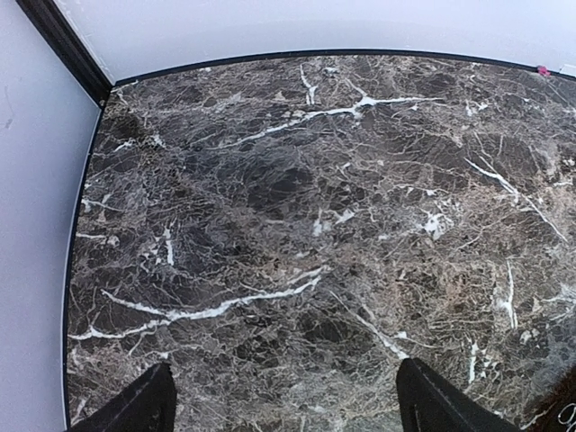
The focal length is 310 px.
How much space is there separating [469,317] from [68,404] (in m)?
0.43

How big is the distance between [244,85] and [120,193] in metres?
0.20

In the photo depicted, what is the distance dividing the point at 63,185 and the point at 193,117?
206mm

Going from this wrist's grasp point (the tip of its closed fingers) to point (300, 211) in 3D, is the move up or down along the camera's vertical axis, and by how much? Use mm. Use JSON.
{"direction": "up", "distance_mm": 60}

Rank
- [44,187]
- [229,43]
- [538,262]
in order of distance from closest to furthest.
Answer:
[538,262]
[44,187]
[229,43]

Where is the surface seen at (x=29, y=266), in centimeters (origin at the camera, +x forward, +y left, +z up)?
(27.5, 29.4, -5.9)

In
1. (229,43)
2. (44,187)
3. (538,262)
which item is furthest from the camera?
(229,43)

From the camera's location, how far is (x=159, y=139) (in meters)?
0.35

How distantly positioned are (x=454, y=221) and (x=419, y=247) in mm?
50

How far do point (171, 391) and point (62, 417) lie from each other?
0.34m

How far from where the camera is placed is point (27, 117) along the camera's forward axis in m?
0.28

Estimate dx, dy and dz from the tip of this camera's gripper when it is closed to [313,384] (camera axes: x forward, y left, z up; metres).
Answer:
(0.151, -0.027, -0.093)

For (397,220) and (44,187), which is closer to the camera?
(397,220)

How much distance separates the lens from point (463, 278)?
0.26 metres

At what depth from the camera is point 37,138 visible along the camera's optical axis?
0.986ft

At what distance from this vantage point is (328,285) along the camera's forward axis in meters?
0.27

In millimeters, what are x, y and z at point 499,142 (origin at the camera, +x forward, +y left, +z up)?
(308, -270, 91)

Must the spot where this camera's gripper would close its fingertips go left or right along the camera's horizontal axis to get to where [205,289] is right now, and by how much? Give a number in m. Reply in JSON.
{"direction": "left", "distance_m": 0.073}

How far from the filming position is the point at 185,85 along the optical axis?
1.233 feet

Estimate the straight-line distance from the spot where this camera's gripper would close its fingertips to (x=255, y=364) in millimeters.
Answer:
181

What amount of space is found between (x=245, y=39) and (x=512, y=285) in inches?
17.50

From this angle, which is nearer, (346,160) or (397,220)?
(397,220)

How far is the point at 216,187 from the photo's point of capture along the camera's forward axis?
0.32 meters

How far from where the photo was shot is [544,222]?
268 mm

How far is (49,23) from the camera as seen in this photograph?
27.8 centimetres

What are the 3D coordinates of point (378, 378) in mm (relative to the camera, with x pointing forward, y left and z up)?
(239, -87, -143)

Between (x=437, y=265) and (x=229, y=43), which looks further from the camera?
(x=229, y=43)
